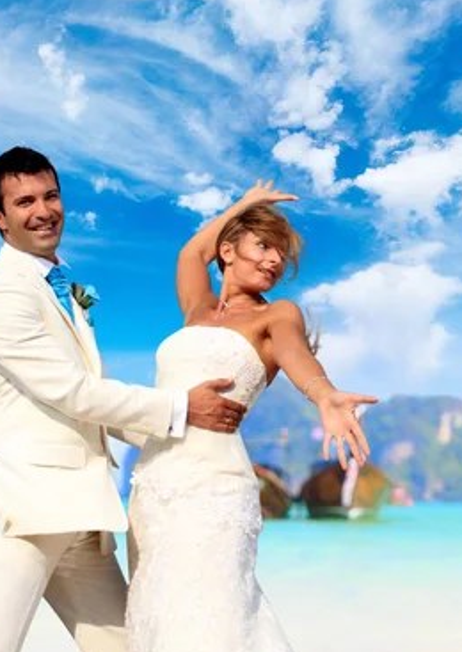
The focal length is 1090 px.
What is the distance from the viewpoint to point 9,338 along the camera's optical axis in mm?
3470

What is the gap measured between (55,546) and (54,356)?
613 millimetres

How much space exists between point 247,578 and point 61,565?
2.21 feet

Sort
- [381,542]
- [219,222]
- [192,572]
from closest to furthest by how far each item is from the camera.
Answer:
[192,572] → [219,222] → [381,542]

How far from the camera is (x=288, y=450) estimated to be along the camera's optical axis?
20679 mm

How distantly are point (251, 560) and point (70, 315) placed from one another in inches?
40.7

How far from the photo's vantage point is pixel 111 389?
3442mm

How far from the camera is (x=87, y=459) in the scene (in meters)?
3.56

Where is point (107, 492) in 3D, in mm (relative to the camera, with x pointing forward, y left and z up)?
(3525, 399, -540)

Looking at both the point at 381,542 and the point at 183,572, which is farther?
the point at 381,542

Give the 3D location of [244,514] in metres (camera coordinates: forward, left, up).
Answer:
(3.49, -0.04, -0.60)

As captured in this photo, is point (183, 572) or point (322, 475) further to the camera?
point (322, 475)

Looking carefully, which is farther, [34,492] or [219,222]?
[219,222]

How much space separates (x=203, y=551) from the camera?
3417mm

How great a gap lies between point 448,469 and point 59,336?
2183 centimetres

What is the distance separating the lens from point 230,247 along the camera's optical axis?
3932 mm

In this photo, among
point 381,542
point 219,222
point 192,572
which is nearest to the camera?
point 192,572

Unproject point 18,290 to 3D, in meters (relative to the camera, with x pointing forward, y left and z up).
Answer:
(3.54, 0.69, 0.12)

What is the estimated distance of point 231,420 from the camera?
3.51m

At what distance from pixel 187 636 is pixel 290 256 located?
136 cm

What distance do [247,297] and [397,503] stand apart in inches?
1065

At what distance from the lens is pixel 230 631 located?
11.0ft

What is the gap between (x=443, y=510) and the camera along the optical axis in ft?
123
